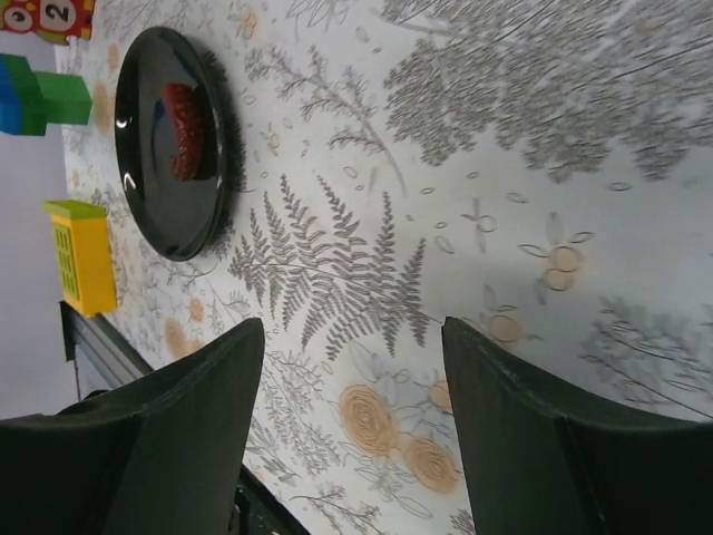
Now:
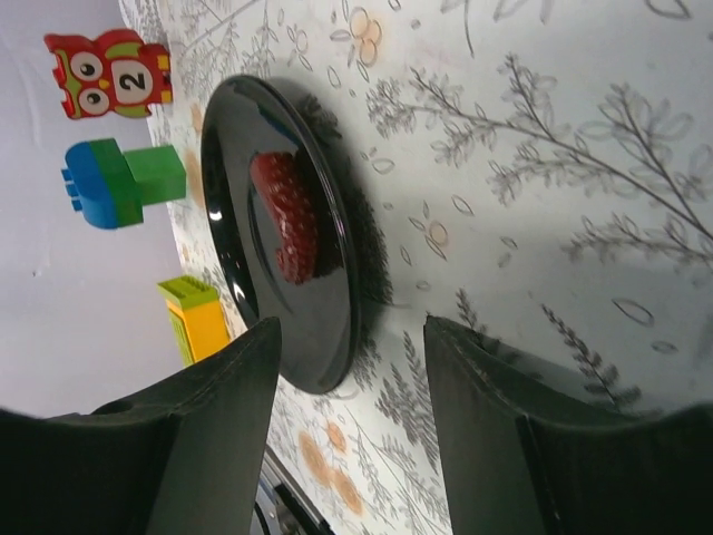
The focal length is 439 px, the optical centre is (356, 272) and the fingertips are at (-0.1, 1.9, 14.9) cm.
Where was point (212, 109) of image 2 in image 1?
[136, 45]
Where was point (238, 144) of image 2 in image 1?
[152, 77]
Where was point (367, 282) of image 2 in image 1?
[231, 178]
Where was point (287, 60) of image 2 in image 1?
[198, 25]
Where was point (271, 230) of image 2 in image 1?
[169, 138]
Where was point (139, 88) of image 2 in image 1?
[62, 19]
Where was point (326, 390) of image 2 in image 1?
[191, 256]
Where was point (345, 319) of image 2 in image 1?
[213, 203]
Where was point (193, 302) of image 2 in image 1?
[82, 214]
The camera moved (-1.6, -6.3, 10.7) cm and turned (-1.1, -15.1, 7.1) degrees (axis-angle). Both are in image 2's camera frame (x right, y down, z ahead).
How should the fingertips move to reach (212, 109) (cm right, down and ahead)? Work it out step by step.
Match in image 1: (136, 45)
Lens distortion: small
Without the rotation = (136, 45) rotated by (1.1, 15.1, -7.1) degrees = (241, 76)
Disparity in y = 76 - 109 = -33 px
Pixels from centre = 76 - 272 = -196 px
Depth = (focal length · move down - pixels from centre · move ahead) / disparity = (439 · (-6.3) - (-196) · 10.7) / (-33) = (-2765.7 - (-2097.2)) / (-33) = -668.5 / (-33) = 20.3 cm
Right of the camera = (x - centre x) · depth / focal length = (212 - 356) · 20.3 / 439 = -6.7 cm
Down from the camera = (y - centre y) · depth / focal length = (109 - 272) · 20.3 / 439 = -7.5 cm
Offset = (right, down, depth) - fingertips = (-6.7, -7.5, 20.3) - (-0.1, 1.9, 14.9) = (-6.6, -9.4, 5.4) cm
Is that point where the fingertips would close? no
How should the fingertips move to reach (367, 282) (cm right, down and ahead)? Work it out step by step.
Match in image 1: (231, 178)
Lens distortion: small
Without the rotation = (231, 178) rotated by (1.1, 15.1, -7.1) degrees = (339, 182)
Disparity in y = 182 - 282 = -100 px
Pixels from centre = 182 - 272 = -90 px
Depth = (focal length · move down - pixels from centre · move ahead) / disparity = (439 · (-6.3) - (-90) · 10.7) / (-100) = (-2765.7 - (-963)) / (-100) = -1802.7 / (-100) = 18.0 cm
Right of the camera = (x - centre x) · depth / focal length = (367 - 356) · 18.0 / 439 = 0.5 cm
Down from the camera = (y - centre y) · depth / focal length = (282 - 272) · 18.0 / 439 = 0.4 cm
Offset = (right, down, depth) - fingertips = (0.5, 0.4, 18.0) - (-0.1, 1.9, 14.9) = (0.6, -1.5, 3.1) cm
Is that point where the fingertips would close? no
